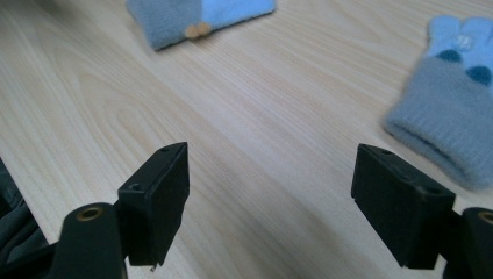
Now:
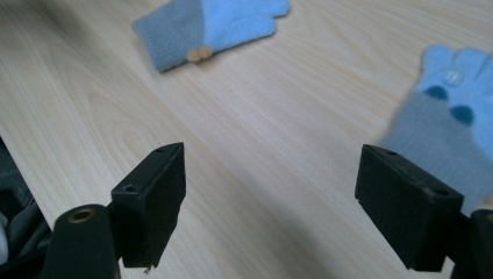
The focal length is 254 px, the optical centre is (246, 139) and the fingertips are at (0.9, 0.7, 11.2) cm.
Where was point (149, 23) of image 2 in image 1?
[144, 1]
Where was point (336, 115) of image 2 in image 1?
[344, 85]
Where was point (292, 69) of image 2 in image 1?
[295, 43]
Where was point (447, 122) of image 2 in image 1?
[464, 83]
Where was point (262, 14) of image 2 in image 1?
out of view
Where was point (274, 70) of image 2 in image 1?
[277, 45]
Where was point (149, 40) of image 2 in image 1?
[144, 15]
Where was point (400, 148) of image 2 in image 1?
[417, 110]
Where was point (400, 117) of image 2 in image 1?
[413, 83]
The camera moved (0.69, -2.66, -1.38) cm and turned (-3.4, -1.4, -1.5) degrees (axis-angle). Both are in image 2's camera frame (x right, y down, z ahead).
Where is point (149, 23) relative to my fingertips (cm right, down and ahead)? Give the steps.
In image 1: (144, 1)
Lens distortion: small
Without the rotation = (144, 1) rotated by (3.4, 1.4, 1.5) degrees = (152, -20)
Shift in y = -20 - 23 = -43 px
Pixels from centre = -20 - 139 = -159 px
Depth = (focal length * move down - pixels from centre * move ahead) / shift = (254 * (-2.66) - (-159) * (-1.38)) / (-43) = (-675.64 - 219.42) / (-43) = -895.06 / (-43) = 20.8 cm
Right of the camera = (x - centre x) * depth / focal length = (149 - 246) * 20.8 / 254 = -7.9 cm
Down from the camera = (y - centre y) * depth / focal length = (23 - 139) * 20.8 / 254 = -9.5 cm
From the fingertips = (right, down, depth) - fingertips = (-7.9, -9.5, 20.8) - (0.9, 0.7, 11.2) = (-8.8, -10.2, 9.6) cm
Would the fingertips close on that exact spot? no
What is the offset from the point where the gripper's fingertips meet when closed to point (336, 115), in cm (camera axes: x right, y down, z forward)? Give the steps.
In image 1: (344, 85)
Lens distortion: small
Without the rotation = (344, 85) rotated by (3.4, 1.4, 1.5) degrees = (354, 71)
Shift in y = 71 - 115 = -44 px
Pixels from centre = 71 - 139 = -68 px
Depth = (focal length * move down - pixels from centre * move ahead) / shift = (254 * (-2.66) - (-68) * (-1.38)) / (-44) = (-675.64 - 93.84) / (-44) = -769.48 / (-44) = 17.5 cm
Right of the camera = (x - centre x) * depth / focal length = (336 - 246) * 17.5 / 254 = 6.2 cm
Down from the camera = (y - centre y) * depth / focal length = (115 - 139) * 17.5 / 254 = -1.7 cm
From the fingertips = (right, down, depth) - fingertips = (6.2, -1.7, 17.5) - (0.9, 0.7, 11.2) = (5.3, -2.4, 6.3) cm
Would the fingertips close on that exact spot? no
